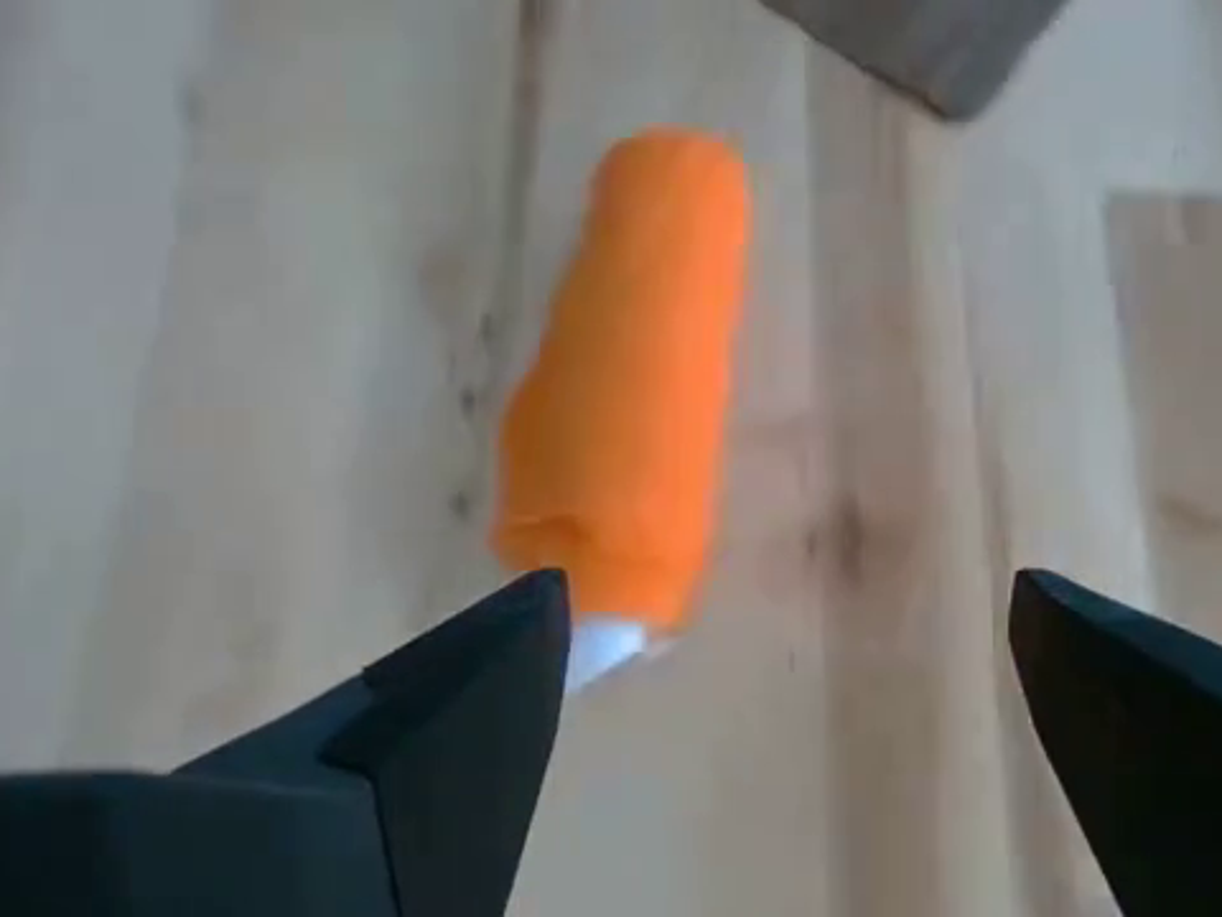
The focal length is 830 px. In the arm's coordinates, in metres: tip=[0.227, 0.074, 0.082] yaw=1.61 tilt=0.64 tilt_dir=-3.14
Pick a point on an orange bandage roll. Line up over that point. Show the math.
Orange bandage roll: pixel (630, 370)
Going straight down, the gripper lands at: (747, 647)
Offset right in the image ≈ -0.028 m
Offset up in the image ≈ 0.055 m
Image right, in the arm's axes = (cos(yaw), sin(yaw)) = (cos(1.61), sin(1.61)) = (-0.039, 0.999)
Image up, in the arm's axes = (-sin(yaw), cos(yaw)) = (-0.999, -0.039)
Move = offset right × image right + offset up × image up = -0.028 × (-0.039, 0.999) + 0.055 × (-0.999, -0.039) = (-0.054, -0.030) m
New position = tip + move = (0.227, 0.074) + (-0.054, -0.030) = (0.173, 0.044) m
Length of the move = √((-0.054)² + (-0.030)²) = 0.062 m
Lined up before moving (within 0.02 m)? 0.062 ≥ 0.02, so no
